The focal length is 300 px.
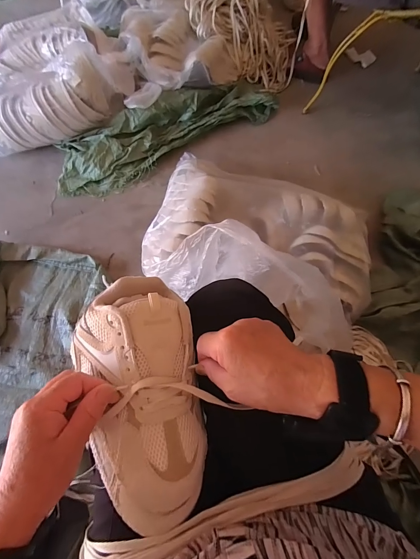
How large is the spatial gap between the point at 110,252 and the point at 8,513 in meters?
0.673

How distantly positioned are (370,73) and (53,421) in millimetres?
1607

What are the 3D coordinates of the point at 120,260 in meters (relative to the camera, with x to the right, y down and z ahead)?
(-0.251, -0.055, 0.822)

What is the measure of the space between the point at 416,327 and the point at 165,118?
3.047 feet

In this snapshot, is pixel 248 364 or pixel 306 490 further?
pixel 306 490

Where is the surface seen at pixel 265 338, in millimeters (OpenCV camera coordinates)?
(49, 52, 269)

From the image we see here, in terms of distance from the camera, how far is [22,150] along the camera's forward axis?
0.923 meters

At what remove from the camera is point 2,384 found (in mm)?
677

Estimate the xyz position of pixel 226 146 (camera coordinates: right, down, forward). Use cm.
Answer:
(5.5, -46.7, 101.9)

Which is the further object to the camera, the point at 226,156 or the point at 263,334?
the point at 226,156

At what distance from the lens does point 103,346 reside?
30.1cm

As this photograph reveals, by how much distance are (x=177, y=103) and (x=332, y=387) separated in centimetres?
98.1

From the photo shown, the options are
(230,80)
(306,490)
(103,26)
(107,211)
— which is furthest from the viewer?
(103,26)

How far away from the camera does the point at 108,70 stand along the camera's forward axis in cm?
87.5

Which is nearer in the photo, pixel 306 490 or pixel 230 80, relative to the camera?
pixel 306 490

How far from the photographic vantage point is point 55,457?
0.239 m

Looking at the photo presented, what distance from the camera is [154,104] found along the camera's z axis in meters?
0.919

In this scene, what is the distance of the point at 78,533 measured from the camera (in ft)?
0.883

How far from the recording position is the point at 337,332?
0.544 meters

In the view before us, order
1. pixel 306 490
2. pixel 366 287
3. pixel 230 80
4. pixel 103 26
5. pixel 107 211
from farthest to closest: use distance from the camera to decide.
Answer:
pixel 103 26 → pixel 230 80 → pixel 107 211 → pixel 366 287 → pixel 306 490

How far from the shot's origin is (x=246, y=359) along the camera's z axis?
9.98 inches

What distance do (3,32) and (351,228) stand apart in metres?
1.266

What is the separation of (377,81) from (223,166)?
0.832 meters
